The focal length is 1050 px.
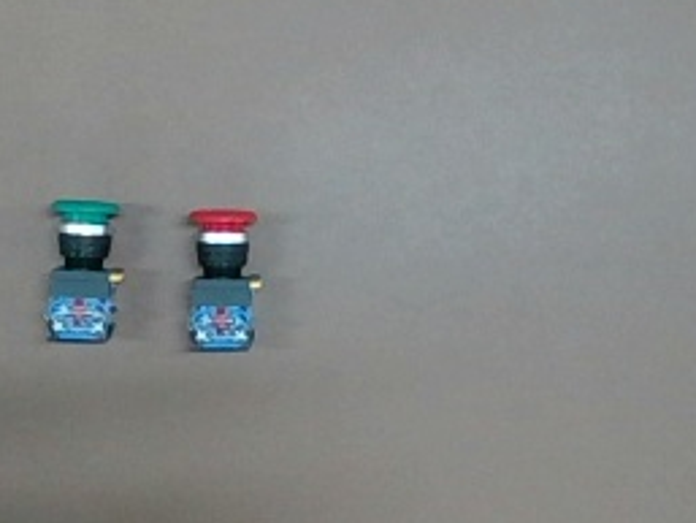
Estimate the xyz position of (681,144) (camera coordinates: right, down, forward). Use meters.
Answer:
(0.194, -0.068, 0.616)

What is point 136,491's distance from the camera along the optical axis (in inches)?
23.78

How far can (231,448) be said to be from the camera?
0.61 m

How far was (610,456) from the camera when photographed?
619 millimetres

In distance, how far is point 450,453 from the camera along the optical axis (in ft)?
2.02

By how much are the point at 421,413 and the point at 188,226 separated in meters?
0.17

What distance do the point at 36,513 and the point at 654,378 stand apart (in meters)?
0.37

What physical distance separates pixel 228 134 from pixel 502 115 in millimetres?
158

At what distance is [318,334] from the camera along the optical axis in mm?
609

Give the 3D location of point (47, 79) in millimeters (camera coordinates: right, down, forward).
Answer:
(-172, -104, 596)

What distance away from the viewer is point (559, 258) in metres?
0.61

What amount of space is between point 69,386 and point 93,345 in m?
0.03

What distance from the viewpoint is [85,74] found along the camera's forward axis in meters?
0.60

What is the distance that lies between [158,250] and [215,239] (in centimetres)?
4.4

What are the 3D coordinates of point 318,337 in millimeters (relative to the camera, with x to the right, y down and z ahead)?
(-18, 44, 609)

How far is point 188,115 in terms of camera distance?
601mm

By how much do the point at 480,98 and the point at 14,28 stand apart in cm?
27.0

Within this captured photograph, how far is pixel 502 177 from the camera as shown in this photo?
0.61 m
